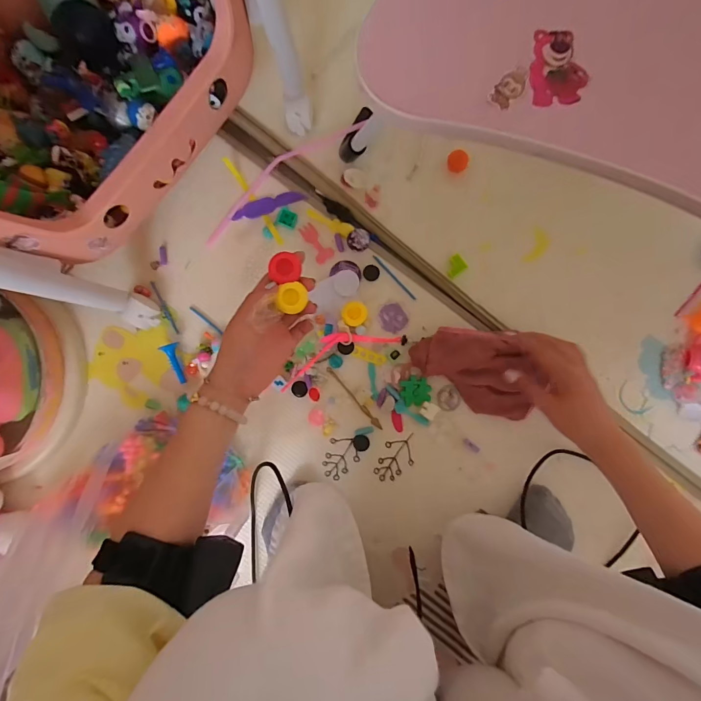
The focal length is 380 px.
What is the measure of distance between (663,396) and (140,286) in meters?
0.691

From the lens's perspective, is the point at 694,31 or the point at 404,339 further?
the point at 404,339

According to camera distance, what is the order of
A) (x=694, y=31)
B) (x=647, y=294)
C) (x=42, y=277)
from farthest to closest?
1. (x=647, y=294)
2. (x=42, y=277)
3. (x=694, y=31)

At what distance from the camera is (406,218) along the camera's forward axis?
50.2 centimetres

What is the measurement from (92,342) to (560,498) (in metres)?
0.659

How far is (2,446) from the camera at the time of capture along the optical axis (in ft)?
1.470

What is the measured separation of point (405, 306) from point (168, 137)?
314mm

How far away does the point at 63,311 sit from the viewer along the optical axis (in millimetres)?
503

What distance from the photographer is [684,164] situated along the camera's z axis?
0.295 metres

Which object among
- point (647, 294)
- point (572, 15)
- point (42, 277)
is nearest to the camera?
point (572, 15)

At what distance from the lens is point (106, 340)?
19.92 inches

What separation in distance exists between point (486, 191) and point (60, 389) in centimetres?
60.3

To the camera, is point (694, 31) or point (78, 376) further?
point (78, 376)

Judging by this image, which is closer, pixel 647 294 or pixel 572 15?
pixel 572 15

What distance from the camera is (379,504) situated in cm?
49.3

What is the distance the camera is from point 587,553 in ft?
1.530

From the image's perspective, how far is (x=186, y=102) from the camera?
349 millimetres

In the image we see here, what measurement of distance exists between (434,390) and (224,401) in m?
0.269

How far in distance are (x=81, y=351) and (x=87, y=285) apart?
13.1cm

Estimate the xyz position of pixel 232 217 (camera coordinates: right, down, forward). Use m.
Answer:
(-0.156, -0.176, 0.499)

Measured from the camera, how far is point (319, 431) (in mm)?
500

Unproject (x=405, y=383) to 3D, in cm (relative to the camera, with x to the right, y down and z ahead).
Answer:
(7.0, 4.2, 48.5)

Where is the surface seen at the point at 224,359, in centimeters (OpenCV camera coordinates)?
(-11.5, 0.8, 34.7)
